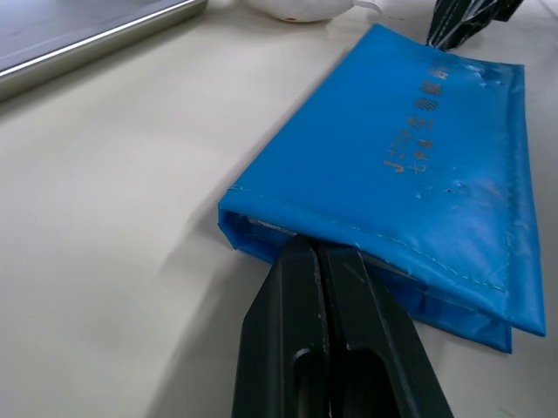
distance from camera to the spot at (123, 259) = 10 centimeters
distance from camera to the spot at (349, 14) = 26 centimeters
distance from camera to the spot at (68, 346) = 9 centimeters
